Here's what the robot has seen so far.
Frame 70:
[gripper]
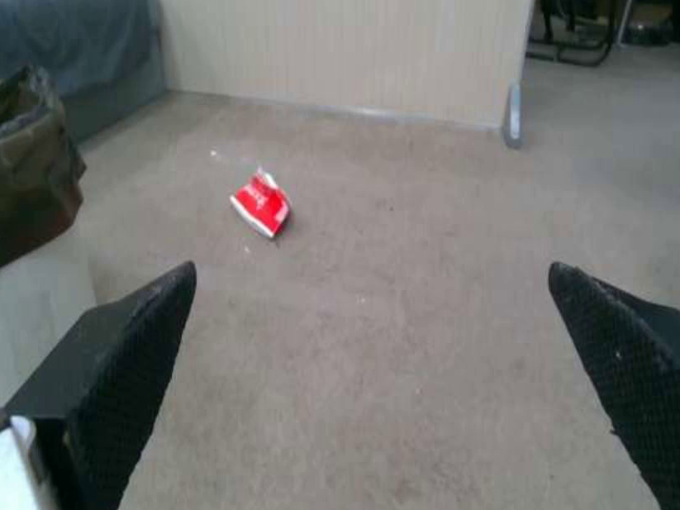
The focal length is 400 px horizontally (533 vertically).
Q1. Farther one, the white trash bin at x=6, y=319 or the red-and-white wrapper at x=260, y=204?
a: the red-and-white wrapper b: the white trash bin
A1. a: the red-and-white wrapper

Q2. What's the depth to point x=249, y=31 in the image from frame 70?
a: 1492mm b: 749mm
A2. a: 1492mm

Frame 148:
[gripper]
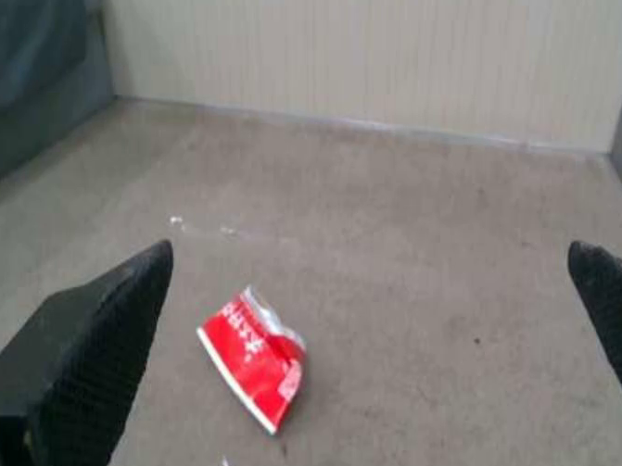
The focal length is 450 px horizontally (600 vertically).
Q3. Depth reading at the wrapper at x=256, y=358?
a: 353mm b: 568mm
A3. b: 568mm

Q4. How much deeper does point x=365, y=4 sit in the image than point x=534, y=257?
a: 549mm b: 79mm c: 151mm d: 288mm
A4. d: 288mm

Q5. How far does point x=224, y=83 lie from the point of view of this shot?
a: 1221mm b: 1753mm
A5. a: 1221mm

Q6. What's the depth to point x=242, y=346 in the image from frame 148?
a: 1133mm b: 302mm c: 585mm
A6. c: 585mm

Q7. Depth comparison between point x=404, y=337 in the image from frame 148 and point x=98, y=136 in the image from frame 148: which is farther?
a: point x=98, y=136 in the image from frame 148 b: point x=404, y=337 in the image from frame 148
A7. a: point x=98, y=136 in the image from frame 148

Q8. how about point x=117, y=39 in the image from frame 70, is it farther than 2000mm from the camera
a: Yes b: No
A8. b: No

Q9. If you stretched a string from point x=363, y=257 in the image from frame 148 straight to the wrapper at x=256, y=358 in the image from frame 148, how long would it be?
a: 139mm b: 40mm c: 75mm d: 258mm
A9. d: 258mm

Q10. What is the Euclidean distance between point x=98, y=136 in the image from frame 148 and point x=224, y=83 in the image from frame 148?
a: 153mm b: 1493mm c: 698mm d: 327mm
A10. d: 327mm

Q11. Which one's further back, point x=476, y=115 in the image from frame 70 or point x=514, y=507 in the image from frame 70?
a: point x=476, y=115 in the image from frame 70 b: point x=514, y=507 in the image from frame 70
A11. a: point x=476, y=115 in the image from frame 70

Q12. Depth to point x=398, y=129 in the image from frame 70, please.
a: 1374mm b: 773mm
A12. a: 1374mm

